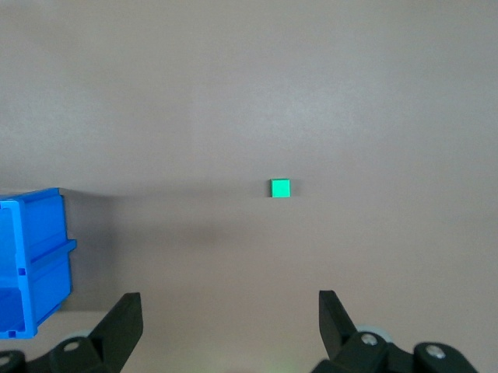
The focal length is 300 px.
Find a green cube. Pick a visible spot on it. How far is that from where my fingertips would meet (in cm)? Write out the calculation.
Where the fingertips would meet: at (231, 297), depth ≈ 16.4 cm
Green cube: at (281, 186), depth ≈ 60.6 cm
Forward = object depth - fingertip depth = 60.6 - 16.4 = 44.2 cm
Right of the fingertips ≈ 7.2 cm
Down from the fingertips ≈ -6.3 cm
Distance = sqrt(forward^2 + right^2 + down^2) = sqrt(44.2^2 + 7.2^2 + (-6.3)^2) = 45.2 cm
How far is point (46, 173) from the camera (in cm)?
63.5
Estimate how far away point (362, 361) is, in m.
0.094
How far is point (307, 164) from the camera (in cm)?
63.1
